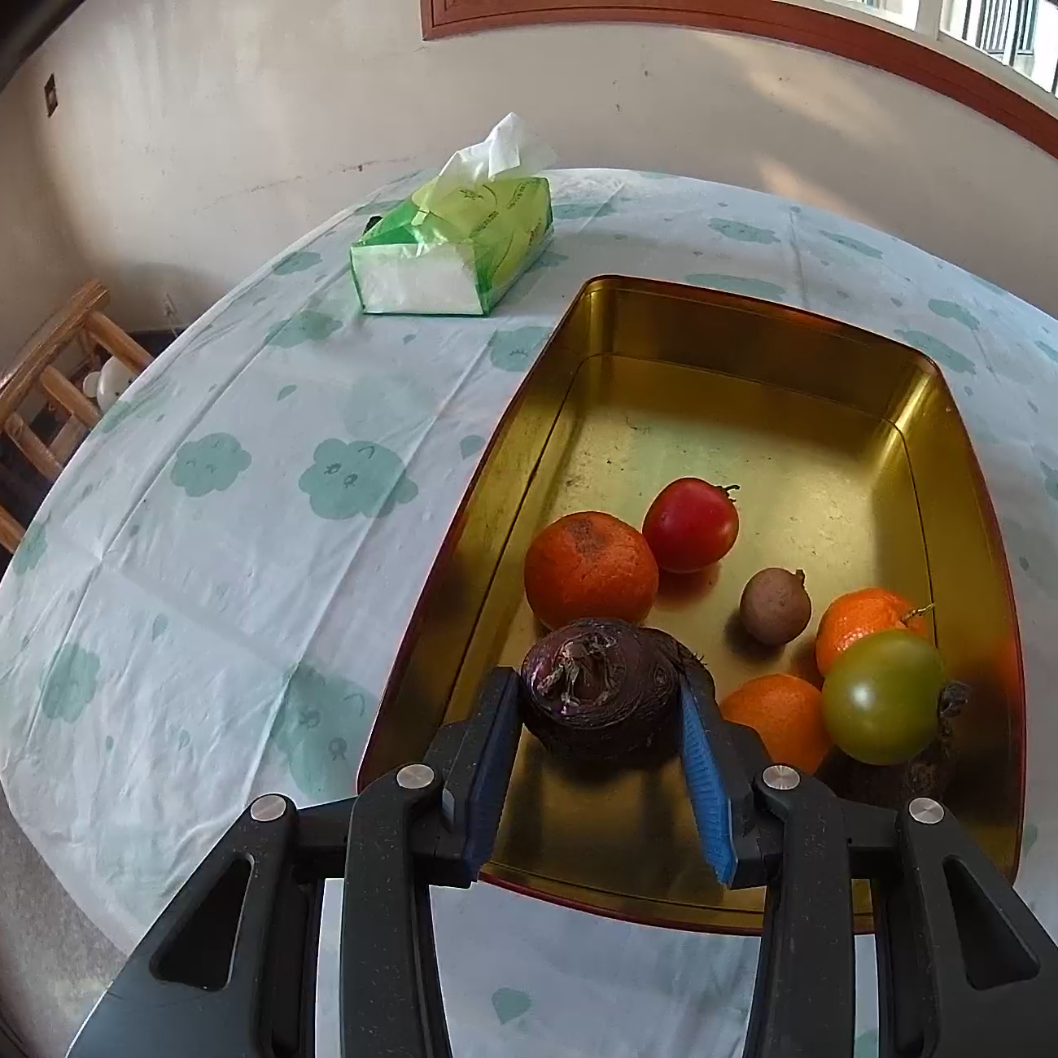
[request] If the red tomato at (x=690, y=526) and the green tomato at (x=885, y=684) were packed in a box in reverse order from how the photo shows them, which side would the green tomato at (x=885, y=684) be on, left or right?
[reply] left
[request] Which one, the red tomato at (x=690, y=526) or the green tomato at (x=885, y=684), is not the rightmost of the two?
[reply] the red tomato
